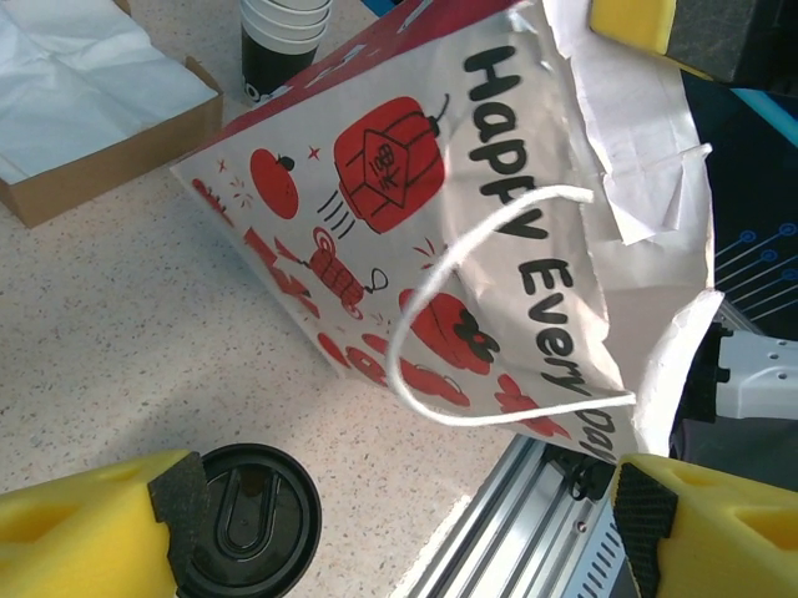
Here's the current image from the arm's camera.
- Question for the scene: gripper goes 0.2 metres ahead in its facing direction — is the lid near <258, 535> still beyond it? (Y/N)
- N
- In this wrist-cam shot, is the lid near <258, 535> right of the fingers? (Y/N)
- N
